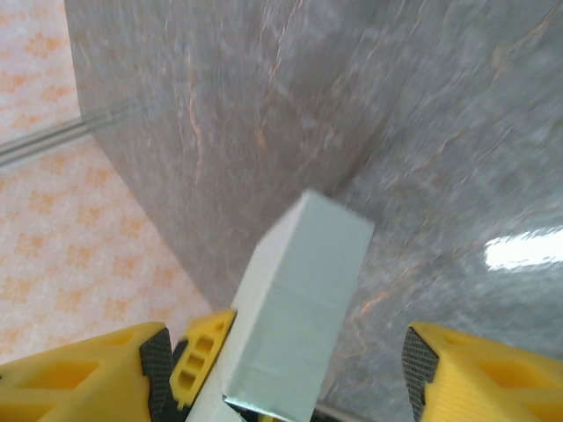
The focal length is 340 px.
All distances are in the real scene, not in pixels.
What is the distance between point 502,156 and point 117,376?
178mm

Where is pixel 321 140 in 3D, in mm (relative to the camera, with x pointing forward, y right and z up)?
(247, 26, 49)

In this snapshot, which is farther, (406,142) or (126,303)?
(126,303)

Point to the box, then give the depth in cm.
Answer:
[303,299], 15.0 cm

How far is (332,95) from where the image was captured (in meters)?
0.219

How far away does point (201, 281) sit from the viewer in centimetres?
71.2

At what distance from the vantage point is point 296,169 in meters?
0.287

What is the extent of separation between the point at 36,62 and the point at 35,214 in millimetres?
332

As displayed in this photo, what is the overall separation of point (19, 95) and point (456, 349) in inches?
30.67

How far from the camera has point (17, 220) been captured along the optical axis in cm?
71.7

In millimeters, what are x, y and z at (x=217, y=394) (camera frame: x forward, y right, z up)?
(173, -34, -94)

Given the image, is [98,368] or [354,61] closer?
[98,368]

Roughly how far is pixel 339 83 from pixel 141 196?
61.0 centimetres

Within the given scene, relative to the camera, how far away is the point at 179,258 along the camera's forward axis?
75.6cm

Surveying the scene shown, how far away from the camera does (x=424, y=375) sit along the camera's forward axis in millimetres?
80

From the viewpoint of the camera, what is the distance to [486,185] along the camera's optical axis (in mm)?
176

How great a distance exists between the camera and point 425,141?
0.189 metres

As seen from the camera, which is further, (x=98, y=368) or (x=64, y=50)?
(x=64, y=50)
